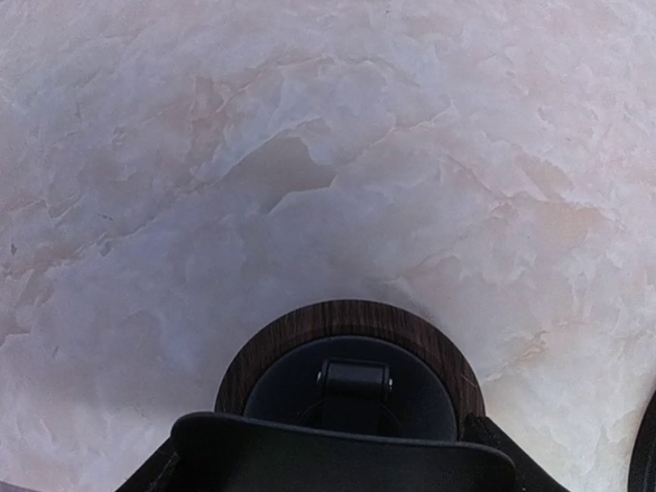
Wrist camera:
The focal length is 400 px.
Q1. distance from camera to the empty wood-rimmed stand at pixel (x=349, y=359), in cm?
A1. 11.5 centimetres

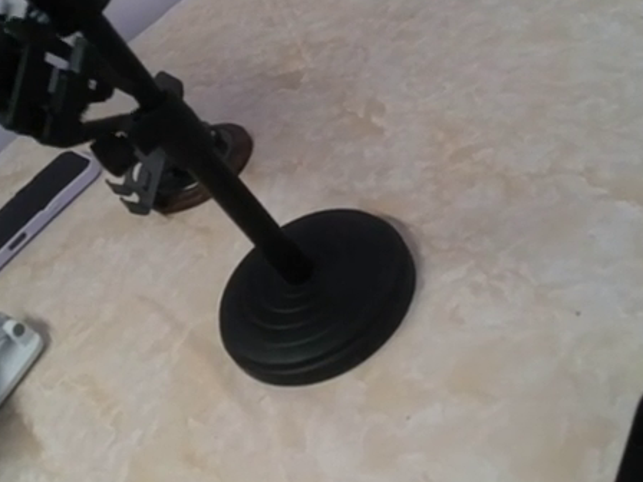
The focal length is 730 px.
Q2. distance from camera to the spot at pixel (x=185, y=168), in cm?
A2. 32.1 centimetres

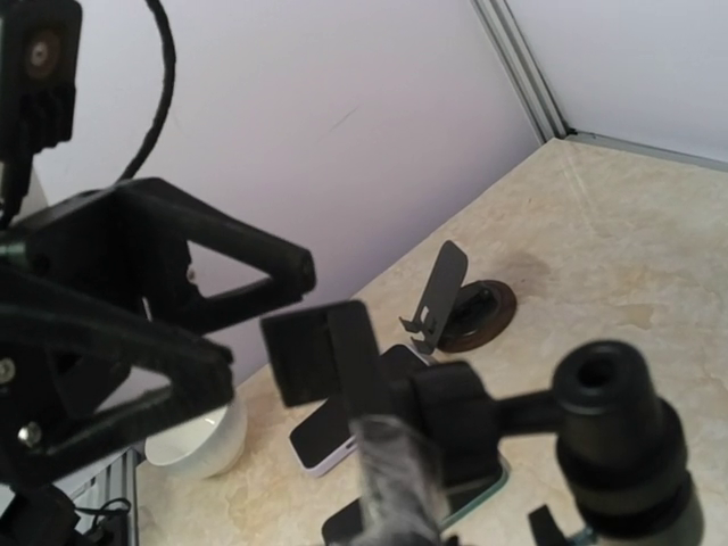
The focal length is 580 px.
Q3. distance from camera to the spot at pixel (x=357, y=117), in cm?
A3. 70.8 centimetres

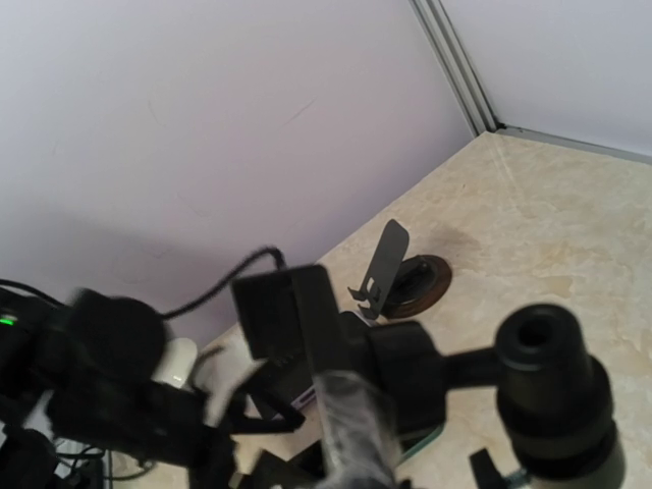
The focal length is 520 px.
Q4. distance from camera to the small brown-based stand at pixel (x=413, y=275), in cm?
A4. 56.6 centimetres

